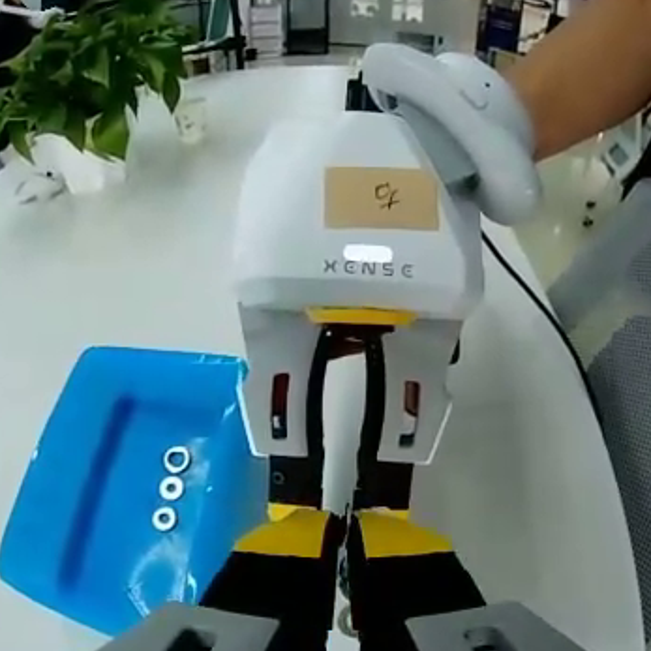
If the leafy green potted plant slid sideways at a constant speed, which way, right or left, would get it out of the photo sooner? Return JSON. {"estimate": "left"}
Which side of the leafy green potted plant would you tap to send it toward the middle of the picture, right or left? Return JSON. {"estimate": "left"}
